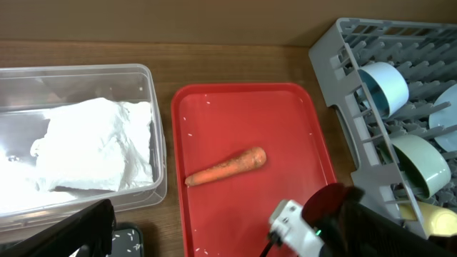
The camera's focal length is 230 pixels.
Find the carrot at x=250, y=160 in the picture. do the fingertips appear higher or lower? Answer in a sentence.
In the picture, the fingertips appear lower than the carrot at x=250, y=160.
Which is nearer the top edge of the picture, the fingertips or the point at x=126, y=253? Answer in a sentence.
The fingertips are nearer the top of the picture than the point at x=126, y=253.
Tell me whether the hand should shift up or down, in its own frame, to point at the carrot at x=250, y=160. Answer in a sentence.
In the gripper's own frame, the vertical direction toward the carrot at x=250, y=160 is down.
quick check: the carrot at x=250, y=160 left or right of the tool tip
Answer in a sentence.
The side of the gripper that the carrot at x=250, y=160 is on is the right.
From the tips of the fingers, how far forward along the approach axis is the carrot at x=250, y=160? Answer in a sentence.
The gripper's remaining advance to be level with the carrot at x=250, y=160 is 26.2 cm.
